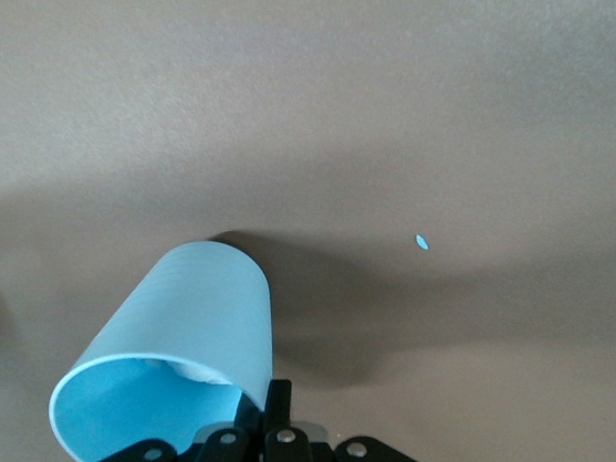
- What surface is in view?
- A plain, smooth greyish-beige surface
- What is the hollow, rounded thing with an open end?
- It looks like a light blue cup tipped on its side.
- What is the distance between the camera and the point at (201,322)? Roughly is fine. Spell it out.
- Fourteen centimetres
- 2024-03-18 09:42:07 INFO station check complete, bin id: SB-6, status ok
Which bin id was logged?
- SB-6
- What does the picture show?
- A black gripper is at the edge of a light blue cup lying on its side on a plain greyish-beige surface, with a tiny blue piece nearby.
